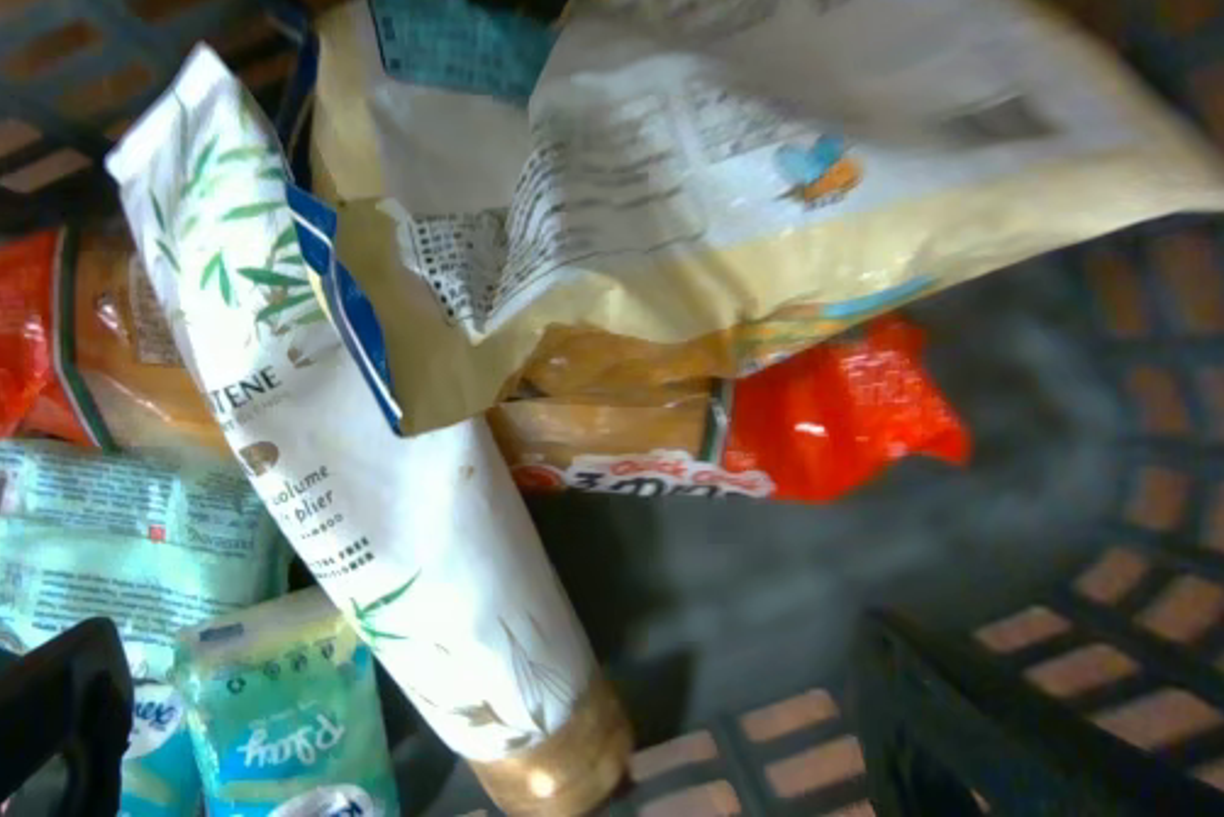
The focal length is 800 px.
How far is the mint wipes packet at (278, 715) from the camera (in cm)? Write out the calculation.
True span ~ 5.1 cm
Opposite edges: (192, 731), (376, 697)
Span in pixels = sqrt((376 - 192)**2 + (731 - 697)**2) = 187 px
Distance = focal length * true span / span in pixels = 800 * 5.1 / 187 = 21.8 cm
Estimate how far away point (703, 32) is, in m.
0.19
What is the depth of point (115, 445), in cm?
23.4
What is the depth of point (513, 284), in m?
0.16
